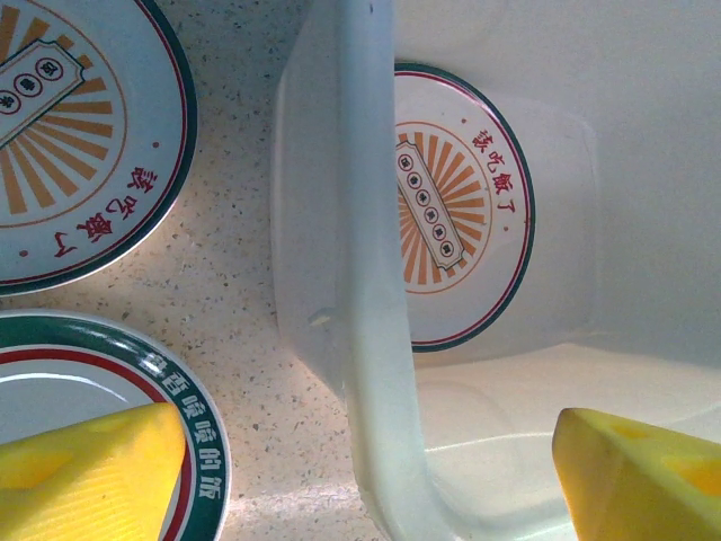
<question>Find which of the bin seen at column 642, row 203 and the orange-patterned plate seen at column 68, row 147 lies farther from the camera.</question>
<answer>bin</answer>
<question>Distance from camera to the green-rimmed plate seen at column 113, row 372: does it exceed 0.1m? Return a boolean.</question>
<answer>true</answer>
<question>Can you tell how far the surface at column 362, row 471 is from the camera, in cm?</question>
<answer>9.5</answer>
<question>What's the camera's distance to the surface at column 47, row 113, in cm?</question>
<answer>21.2</answer>
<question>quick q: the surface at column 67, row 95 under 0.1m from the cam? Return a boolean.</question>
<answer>false</answer>
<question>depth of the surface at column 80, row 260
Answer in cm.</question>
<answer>20.8</answer>
